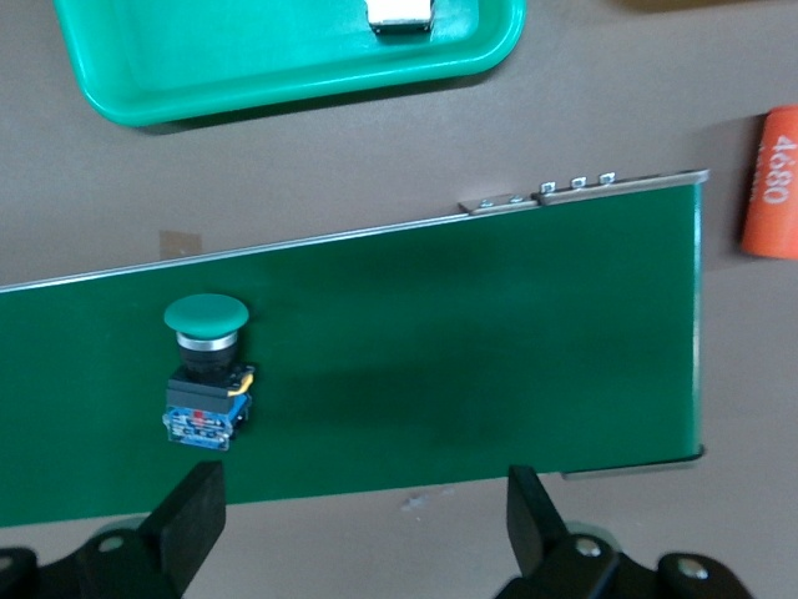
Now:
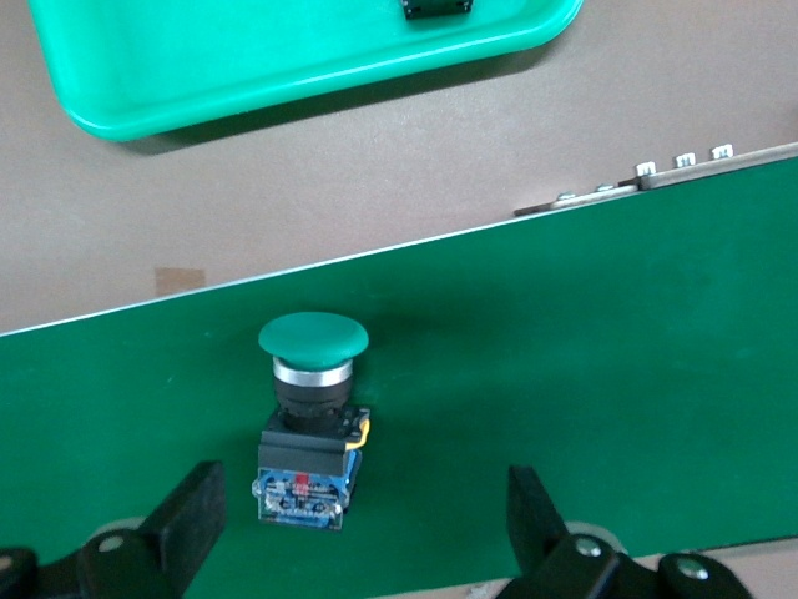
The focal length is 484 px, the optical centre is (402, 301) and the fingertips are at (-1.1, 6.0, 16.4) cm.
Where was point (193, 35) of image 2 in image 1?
[194, 34]
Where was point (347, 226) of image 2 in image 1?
[320, 206]
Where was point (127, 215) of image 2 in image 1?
[137, 185]
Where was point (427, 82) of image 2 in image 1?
[390, 92]
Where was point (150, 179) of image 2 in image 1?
[156, 156]
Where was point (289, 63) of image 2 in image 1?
[277, 65]
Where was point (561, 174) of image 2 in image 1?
[498, 174]
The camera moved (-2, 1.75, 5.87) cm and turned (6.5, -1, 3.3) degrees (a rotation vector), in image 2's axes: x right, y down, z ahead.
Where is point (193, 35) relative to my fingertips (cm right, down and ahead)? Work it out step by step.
In image 1: (194, 34)
Lens distortion: small
With the camera's turn undone = (194, 34) rotated by (-6.5, 1, -3.3) degrees = (202, 114)
Disparity in y = 114 - 35 = 79 px
Pixels from centre = 114 - 301 = -187 px
Depth = (focal length * move down - pixels from centre * move ahead) / disparity = (484 * 1.75 - (-187) * 5.87) / 79 = (847 - (-1097.69)) / 79 = 1944.69 / 79 = 24.6 cm
Right of the camera: about -10.8 cm
Down from the camera: about -13.7 cm
Offset = (right, down, depth) - fingertips = (-10.8, -13.7, 24.6) - (-1.1, 6.0, 16.4) = (-9.7, -19.7, 8.2) cm
Between the fingers? no
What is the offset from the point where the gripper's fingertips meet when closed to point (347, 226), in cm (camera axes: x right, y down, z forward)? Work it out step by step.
In image 1: (320, 206)
Lens distortion: small
With the camera's turn undone = (320, 206) rotated by (-6.5, 1, -3.3) degrees = (326, 267)
Disparity in y = 267 - 226 = 41 px
Pixels from centre = 267 - 301 = -34 px
Depth = (focal length * move down - pixels from centre * move ahead) / disparity = (484 * 1.75 - (-34) * 5.87) / 41 = (847 - (-199.58)) / 41 = 1046.58 / 41 = 25.5 cm
Right of the camera = (x - centre x) * depth / focal length = (347 - 402) * 25.5 / 484 = -2.9 cm
Down from the camera = (y - centre y) * depth / focal length = (226 - 301) * 25.5 / 484 = -4.0 cm
Offset = (right, down, depth) - fingertips = (-2.9, -4.0, 25.5) - (-1.1, 6.0, 16.4) = (-1.8, -10.0, 9.1) cm
Between the fingers? no
